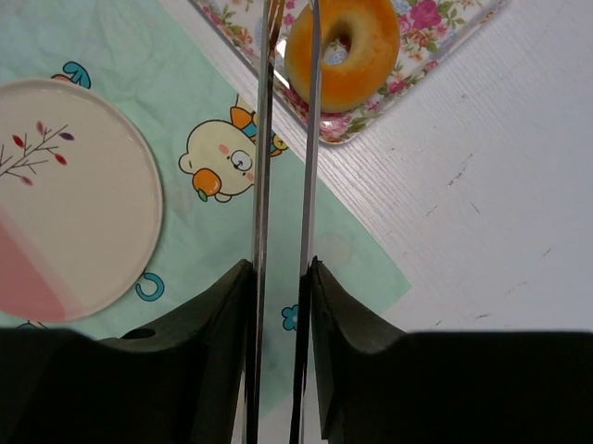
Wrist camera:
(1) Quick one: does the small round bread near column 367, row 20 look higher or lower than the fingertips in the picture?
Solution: higher
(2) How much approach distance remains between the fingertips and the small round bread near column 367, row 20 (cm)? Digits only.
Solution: 20.5
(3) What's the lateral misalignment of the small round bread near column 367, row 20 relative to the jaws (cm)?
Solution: 5.7 right
